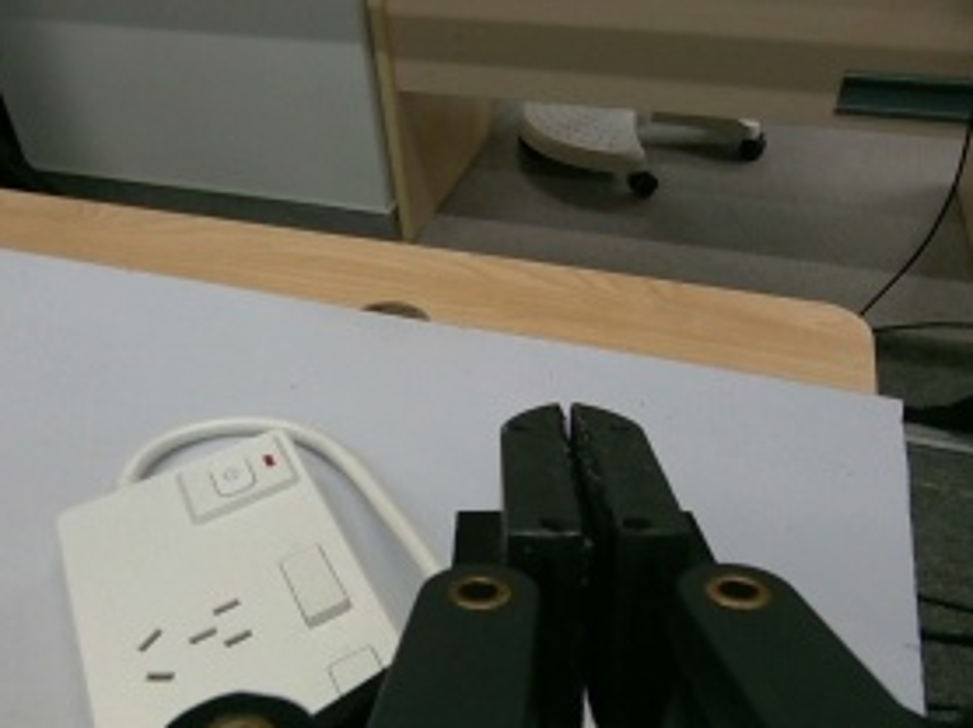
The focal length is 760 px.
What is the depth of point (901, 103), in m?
1.194
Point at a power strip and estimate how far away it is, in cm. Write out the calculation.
Location: (218, 589)
Edges: (82, 652), (349, 548)
Apparent size = √((349 − 82)² + (652 − 548)²) = 287 px
Real size ≈ 8.4 cm
Distance = focal length × real size / apparent size = 760 × 8.4 / 287 = 22.2 cm
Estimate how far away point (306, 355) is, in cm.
36.5
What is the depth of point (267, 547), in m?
0.249
